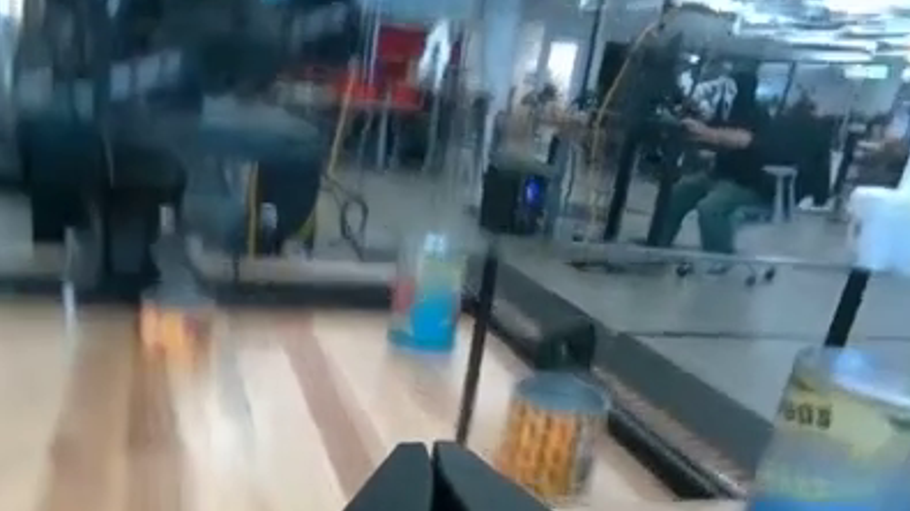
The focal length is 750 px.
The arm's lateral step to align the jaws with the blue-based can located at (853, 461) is 0.194 m right.
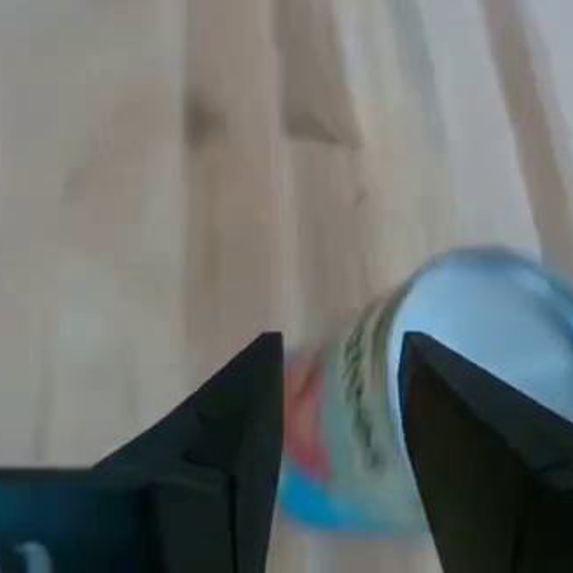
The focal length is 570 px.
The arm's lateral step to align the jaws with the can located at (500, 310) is 0.039 m right.
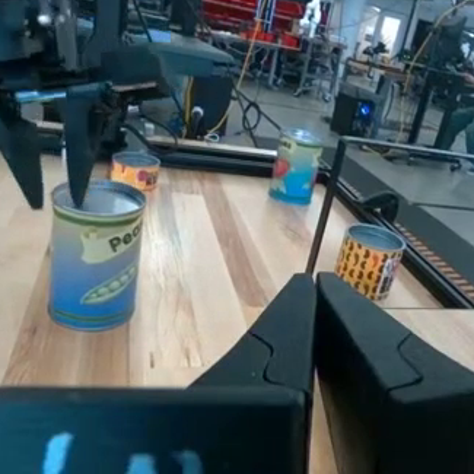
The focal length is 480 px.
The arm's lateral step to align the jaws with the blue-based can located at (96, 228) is 0.129 m left.
